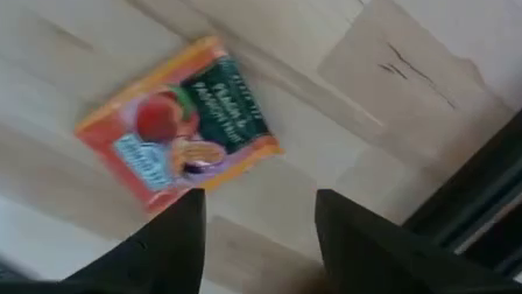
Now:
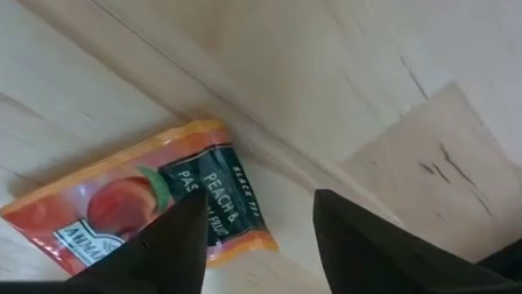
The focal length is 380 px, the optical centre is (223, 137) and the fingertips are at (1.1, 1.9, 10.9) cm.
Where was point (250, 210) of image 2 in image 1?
[253, 115]
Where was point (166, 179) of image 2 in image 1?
[187, 90]
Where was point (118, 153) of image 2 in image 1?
[151, 74]
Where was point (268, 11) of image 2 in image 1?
out of view
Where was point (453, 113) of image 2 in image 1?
[391, 16]
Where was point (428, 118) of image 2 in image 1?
[372, 23]
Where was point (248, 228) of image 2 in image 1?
[256, 134]
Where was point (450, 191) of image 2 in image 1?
[413, 88]
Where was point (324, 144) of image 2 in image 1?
[298, 52]
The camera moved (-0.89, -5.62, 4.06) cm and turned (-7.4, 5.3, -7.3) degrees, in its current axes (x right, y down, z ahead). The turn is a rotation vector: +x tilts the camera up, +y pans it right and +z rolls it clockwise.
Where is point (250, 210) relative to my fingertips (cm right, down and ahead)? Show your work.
In image 1: (253, 115)
Lens distortion: small
With the camera's turn undone = (253, 115) rotated by (7.4, -5.3, 7.3) degrees = (224, 67)
Disparity in y = 67 - 210 = -143 px
Pixels from centre = 67 - 137 = -70 px
Depth = (focal length * move down - pixels from centre * move ahead) / disparity = (380 * (-5.62) - (-70) * 4.06) / (-143) = (-2135.6 - (-284.2)) / (-143) = -1851.4 / (-143) = 12.9 cm
Right of the camera = (x - centre x) * depth / focal length = (250 - 223) * 12.9 / 380 = 0.9 cm
Down from the camera = (y - centre y) * depth / focal length = (210 - 137) * 12.9 / 380 = 2.5 cm
From the fingertips = (right, down, depth) - fingertips = (0.9, 2.5, 12.9) - (1.1, 1.9, 10.9) = (-0.2, 0.6, 2.0) cm
If I closed now, would that point be between the fingertips? no
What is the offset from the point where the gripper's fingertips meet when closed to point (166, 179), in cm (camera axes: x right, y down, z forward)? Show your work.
In image 1: (187, 90)
Lens distortion: small
With the camera's turn undone = (187, 90) rotated by (7.4, -5.3, 7.3) degrees = (160, 32)
Disparity in y = 32 - 179 = -147 px
Pixels from centre = 32 - 137 = -105 px
Depth = (focal length * move down - pixels from centre * move ahead) / disparity = (380 * (-5.62) - (-105) * 4.06) / (-147) = (-2135.6 - (-426.3)) / (-147) = -1709.3 / (-147) = 11.6 cm
Right of the camera = (x - centre x) * depth / focal length = (166 - 223) * 11.6 / 380 = -1.7 cm
Down from the camera = (y - centre y) * depth / focal length = (179 - 137) * 11.6 / 380 = 1.3 cm
From the fingertips = (right, down, depth) - fingertips = (-1.7, 1.3, 11.6) - (1.1, 1.9, 10.9) = (-2.8, -0.6, 0.7) cm
If I closed now, would that point be between the fingertips? maybe
